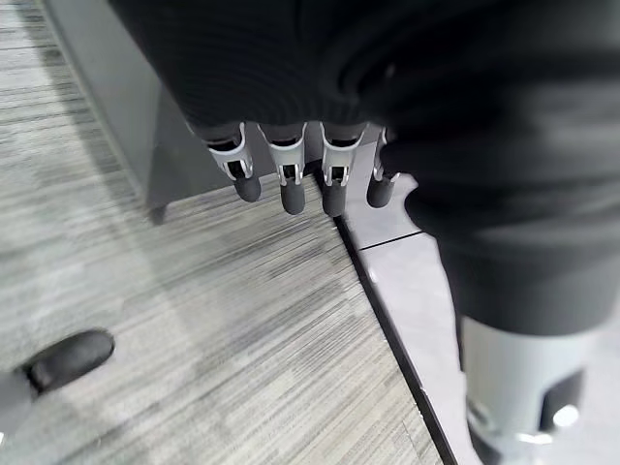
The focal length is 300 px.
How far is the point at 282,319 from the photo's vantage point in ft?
2.258

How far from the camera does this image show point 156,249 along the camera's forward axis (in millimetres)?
551

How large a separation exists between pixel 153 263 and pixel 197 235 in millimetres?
94

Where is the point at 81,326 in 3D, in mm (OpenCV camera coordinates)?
(-364, 119, 471)

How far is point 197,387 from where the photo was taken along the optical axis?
0.565 meters

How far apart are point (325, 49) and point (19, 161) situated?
59.2 centimetres

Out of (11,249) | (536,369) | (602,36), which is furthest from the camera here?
(11,249)

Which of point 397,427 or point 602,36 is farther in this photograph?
point 397,427

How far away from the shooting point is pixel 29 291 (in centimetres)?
44.2

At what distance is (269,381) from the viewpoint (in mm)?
648

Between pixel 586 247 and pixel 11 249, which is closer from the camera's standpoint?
pixel 586 247

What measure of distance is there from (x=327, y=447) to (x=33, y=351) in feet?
1.955

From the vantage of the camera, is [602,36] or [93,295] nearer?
[602,36]

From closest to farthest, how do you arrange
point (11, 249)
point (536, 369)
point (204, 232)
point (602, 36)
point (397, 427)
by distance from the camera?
point (602, 36), point (536, 369), point (11, 249), point (204, 232), point (397, 427)

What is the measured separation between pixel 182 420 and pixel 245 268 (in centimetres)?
29.9

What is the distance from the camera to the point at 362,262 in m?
0.812

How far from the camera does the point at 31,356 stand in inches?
16.87

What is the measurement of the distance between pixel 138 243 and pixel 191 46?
56.0cm

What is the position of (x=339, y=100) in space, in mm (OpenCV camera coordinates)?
(5, -31, 63)

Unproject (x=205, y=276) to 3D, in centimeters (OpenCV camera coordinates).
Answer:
(-22.1, 5.2, 60.1)

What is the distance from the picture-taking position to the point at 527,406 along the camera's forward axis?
0.215 feet

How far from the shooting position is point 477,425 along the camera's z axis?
0.080 m

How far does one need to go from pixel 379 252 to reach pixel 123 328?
0.549 m
